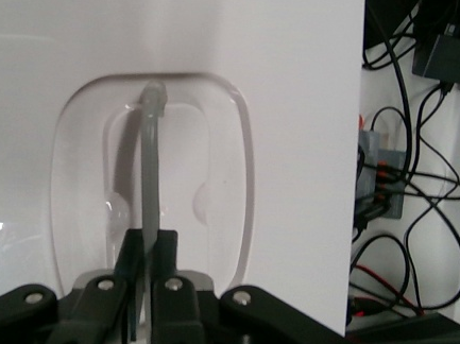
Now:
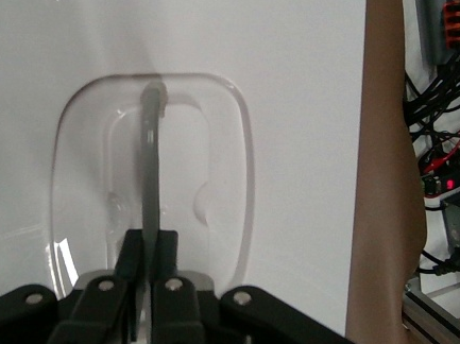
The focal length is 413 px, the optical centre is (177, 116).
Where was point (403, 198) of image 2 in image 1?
hidden
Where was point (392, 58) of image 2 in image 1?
hidden
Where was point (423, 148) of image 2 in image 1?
hidden
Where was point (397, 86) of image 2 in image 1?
hidden
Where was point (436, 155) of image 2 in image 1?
hidden
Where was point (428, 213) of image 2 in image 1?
out of view
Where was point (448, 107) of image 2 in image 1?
hidden
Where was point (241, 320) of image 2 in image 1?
on the gripper
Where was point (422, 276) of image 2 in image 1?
out of view
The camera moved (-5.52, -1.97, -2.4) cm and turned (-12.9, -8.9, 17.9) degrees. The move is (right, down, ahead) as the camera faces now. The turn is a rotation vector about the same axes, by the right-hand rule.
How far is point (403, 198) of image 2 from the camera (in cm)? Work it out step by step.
Same point in image 1: hidden, so can't triangulate
Depth by eye ≈ 55.7 cm
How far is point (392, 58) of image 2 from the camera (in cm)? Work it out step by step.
Same point in image 1: hidden, so can't triangulate
Depth by eye ≈ 52.4 cm
